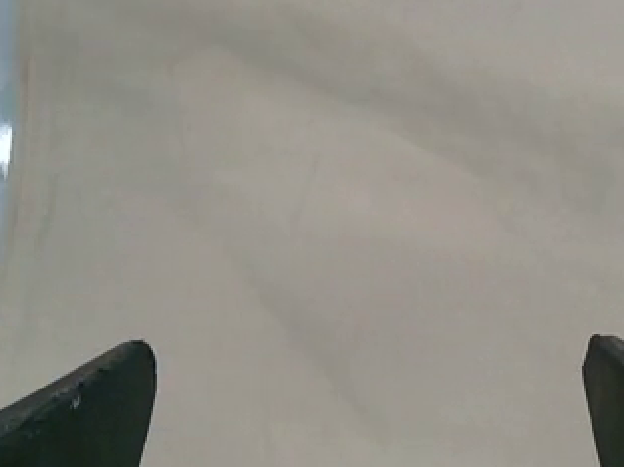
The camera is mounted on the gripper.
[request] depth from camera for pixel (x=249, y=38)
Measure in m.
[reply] 0.30
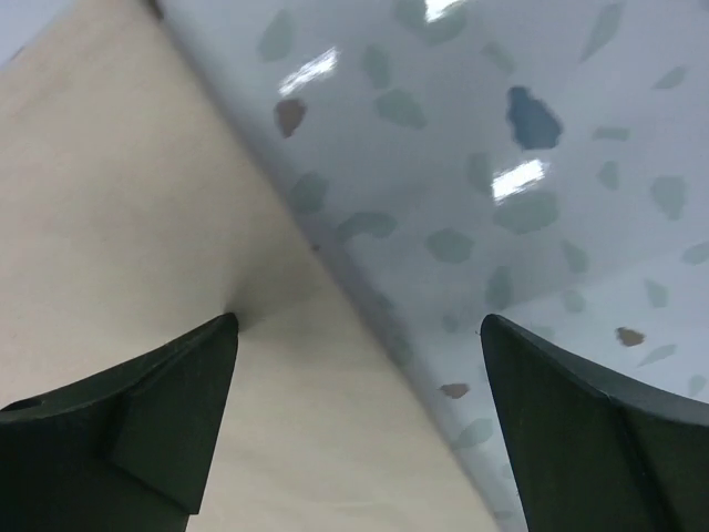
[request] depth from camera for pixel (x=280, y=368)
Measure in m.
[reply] 0.17
